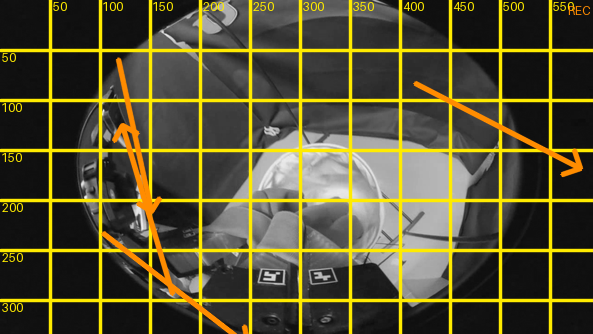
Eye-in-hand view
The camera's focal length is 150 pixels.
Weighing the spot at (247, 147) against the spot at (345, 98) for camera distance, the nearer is the spot at (345, 98).
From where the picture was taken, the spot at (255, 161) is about 1.047 m away.
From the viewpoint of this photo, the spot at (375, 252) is 0.478 m away.
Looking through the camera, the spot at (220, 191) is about 1.111 m away.
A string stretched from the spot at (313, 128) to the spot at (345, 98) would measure 0.380 m.
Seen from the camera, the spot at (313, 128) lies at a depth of 1.035 m.
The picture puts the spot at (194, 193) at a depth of 1.049 m.
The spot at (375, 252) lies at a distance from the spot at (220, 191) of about 1.171 m.
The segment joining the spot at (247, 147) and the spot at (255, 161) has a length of 0.139 m.
